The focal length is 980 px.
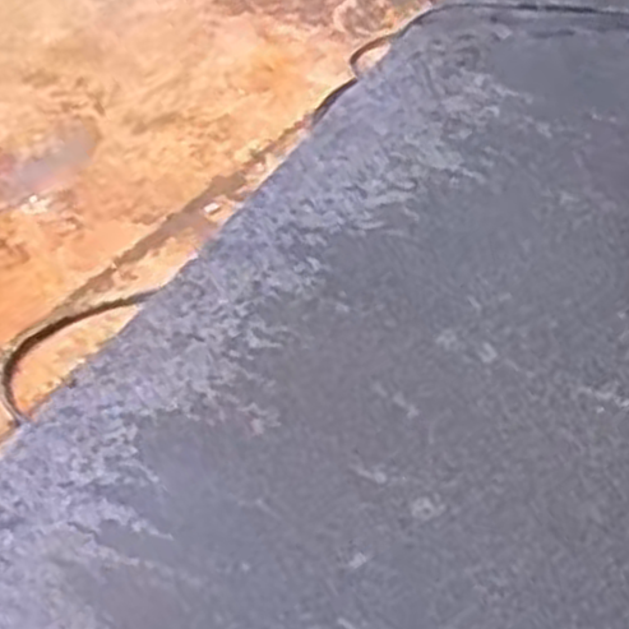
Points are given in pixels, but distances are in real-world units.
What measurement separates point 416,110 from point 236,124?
1.432 feet

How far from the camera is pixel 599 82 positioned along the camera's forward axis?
1.203 metres

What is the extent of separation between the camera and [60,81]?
1605 mm

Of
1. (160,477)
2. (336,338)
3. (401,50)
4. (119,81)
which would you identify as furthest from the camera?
(119,81)

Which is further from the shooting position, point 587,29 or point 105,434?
point 587,29

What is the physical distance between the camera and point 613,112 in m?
1.147

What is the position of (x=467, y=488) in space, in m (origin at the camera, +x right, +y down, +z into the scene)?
(0.121, 0.138, 0.765)

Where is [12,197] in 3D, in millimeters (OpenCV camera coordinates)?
(-409, -158, 1406)

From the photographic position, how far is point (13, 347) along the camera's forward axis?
3.908 feet

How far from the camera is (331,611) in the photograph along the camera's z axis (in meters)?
0.693

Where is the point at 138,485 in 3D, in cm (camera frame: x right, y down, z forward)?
(-13.8, 13.6, 79.0)

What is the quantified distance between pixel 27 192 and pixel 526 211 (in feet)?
2.402

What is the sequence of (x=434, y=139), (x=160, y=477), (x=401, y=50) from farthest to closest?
(x=401, y=50)
(x=434, y=139)
(x=160, y=477)

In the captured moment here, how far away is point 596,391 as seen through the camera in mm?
830

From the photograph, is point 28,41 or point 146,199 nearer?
point 146,199

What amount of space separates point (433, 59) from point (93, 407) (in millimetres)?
651

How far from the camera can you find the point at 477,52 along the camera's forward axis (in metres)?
1.251

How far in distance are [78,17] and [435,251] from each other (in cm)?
102.4

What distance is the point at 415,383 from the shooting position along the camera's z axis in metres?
0.853

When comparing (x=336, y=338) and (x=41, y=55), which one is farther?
(x=41, y=55)

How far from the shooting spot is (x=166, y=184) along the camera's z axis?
1.428 meters

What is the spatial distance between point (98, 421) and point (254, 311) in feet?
0.577

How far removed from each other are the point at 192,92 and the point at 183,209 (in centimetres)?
29.3
